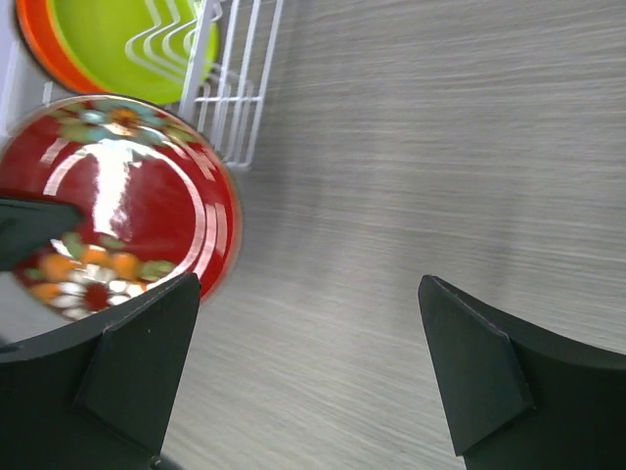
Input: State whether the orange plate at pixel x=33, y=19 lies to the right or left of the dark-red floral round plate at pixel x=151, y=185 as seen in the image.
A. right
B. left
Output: B
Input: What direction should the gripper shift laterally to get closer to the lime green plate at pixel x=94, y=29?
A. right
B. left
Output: B
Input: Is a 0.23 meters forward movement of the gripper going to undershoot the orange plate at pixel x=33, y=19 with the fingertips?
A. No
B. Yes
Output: B
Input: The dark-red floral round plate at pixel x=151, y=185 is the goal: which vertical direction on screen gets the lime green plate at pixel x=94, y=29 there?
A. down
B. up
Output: A
